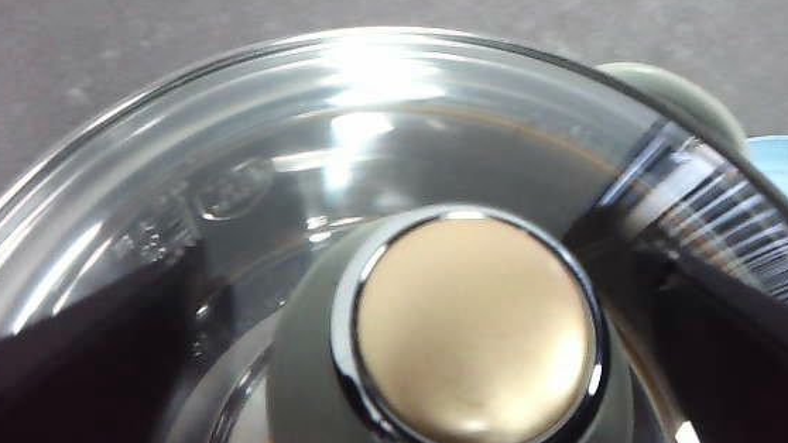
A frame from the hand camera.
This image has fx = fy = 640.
Question: how far is the lid seen at (x=208, y=189) in front of gripper along the direction its pointing
Measure in cm. Reply in plain English.
Answer: 6.1cm in the pointing direction.

Question: Determine whether the lid seen at (x=208, y=189) is positioned to the right of the gripper in the frame. True or false?
Answer: false

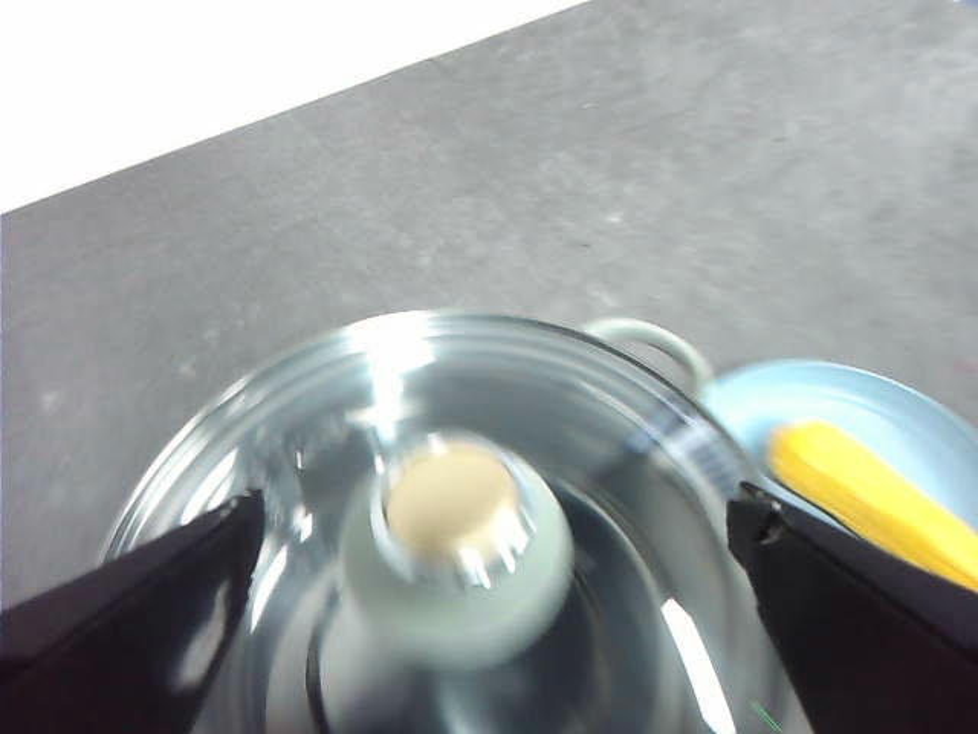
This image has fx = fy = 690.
Question: how far is the yellow corn in front of gripper along the direction its pointing
Measure in cm. Reply in plain English.
Answer: 22.9cm in the pointing direction.

Question: Determine whether the yellow corn is positioned to the right of the gripper in the frame. True or false?
Answer: true

